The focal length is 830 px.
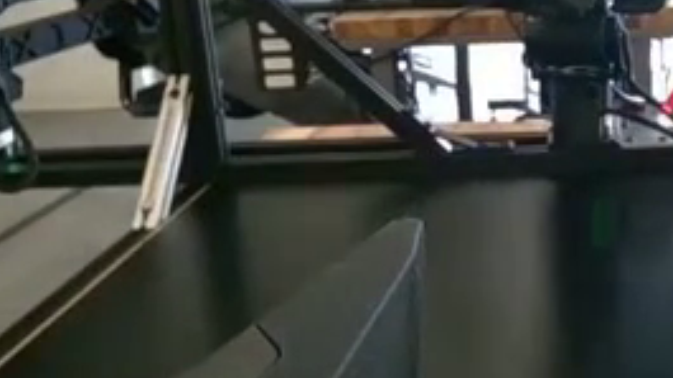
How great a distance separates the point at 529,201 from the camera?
2.226ft

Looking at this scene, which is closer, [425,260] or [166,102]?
[425,260]

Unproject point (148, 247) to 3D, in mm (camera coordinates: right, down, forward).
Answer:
(-142, 44, 696)

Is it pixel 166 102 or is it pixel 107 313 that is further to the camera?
pixel 166 102

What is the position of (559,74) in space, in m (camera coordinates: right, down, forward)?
(0.198, -0.101, 0.708)

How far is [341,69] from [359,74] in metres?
0.02

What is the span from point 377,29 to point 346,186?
104.7 centimetres

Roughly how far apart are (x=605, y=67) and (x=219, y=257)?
1.169 ft

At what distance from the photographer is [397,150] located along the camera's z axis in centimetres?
80.7

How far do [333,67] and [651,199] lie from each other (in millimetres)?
313

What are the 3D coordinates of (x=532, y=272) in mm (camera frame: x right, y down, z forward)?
(133, 57, 552)

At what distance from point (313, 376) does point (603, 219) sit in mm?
591

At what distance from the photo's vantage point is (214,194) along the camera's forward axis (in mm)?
805

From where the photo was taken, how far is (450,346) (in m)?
0.48

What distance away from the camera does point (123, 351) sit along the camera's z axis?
0.53 m

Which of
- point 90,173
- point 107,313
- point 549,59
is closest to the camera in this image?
point 107,313

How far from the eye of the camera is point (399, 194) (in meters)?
0.74

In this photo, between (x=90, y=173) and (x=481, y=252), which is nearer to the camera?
(x=481, y=252)

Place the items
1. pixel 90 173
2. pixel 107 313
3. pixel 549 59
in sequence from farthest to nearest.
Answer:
pixel 90 173, pixel 549 59, pixel 107 313

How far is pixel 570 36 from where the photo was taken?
0.68m

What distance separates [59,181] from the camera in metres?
0.88

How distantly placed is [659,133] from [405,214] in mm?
256

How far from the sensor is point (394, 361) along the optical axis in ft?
0.28
